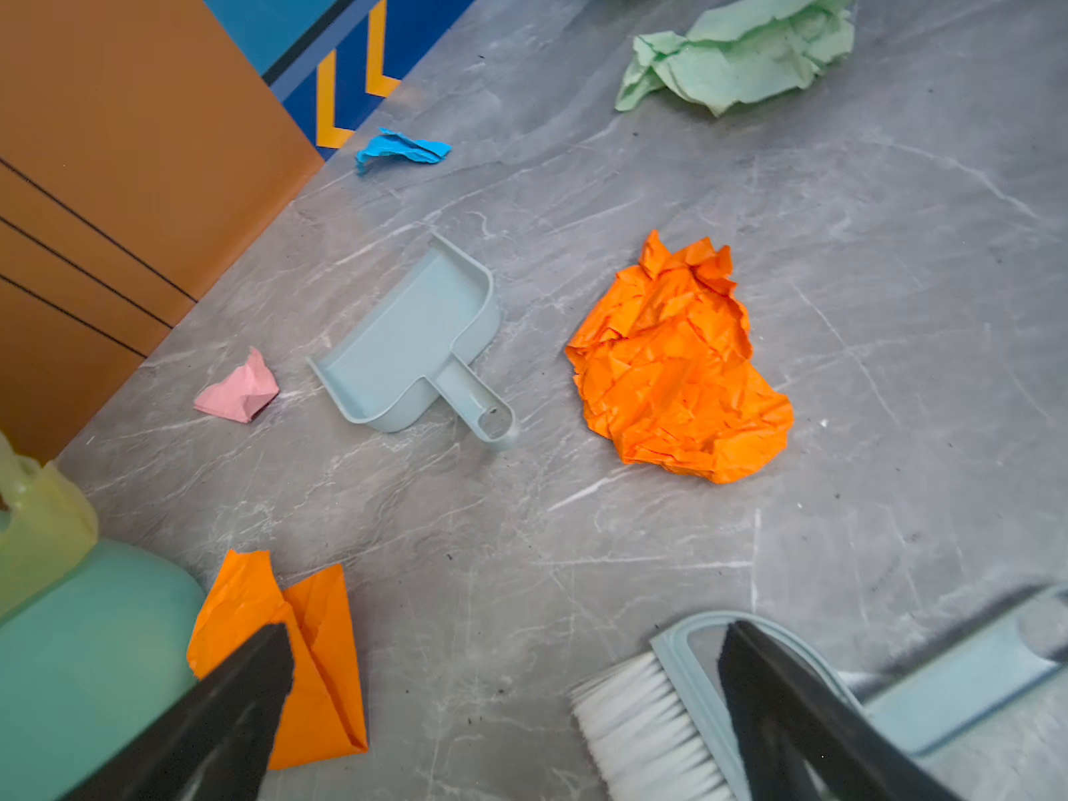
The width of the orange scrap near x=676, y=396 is 8 centimetres.
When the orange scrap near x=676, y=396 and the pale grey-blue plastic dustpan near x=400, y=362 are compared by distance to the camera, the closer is the orange scrap.
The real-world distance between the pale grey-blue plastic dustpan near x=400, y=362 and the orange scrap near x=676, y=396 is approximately 18 centimetres.
